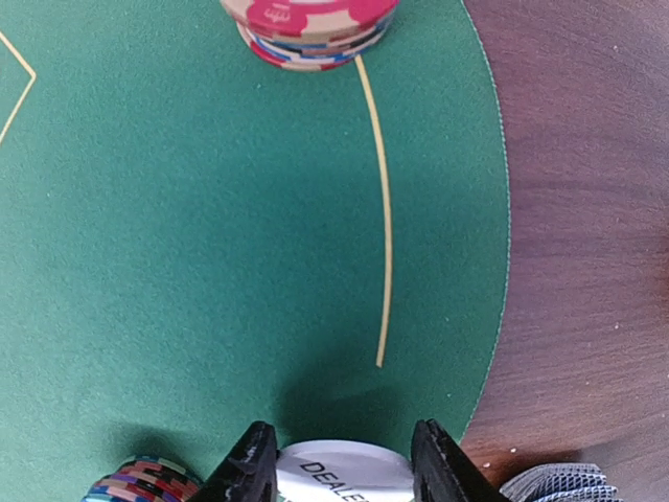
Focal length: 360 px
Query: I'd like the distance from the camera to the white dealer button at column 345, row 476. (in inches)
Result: It's about 3.4 in away.
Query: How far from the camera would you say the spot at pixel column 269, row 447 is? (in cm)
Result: I'd estimate 8.5 cm.
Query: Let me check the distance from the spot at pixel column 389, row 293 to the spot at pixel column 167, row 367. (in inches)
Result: Close to 2.8 in.
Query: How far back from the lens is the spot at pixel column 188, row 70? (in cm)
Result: Approximately 8.2 cm.
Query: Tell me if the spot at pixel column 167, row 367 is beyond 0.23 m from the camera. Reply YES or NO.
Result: NO.
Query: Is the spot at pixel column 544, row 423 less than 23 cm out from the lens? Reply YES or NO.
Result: YES.
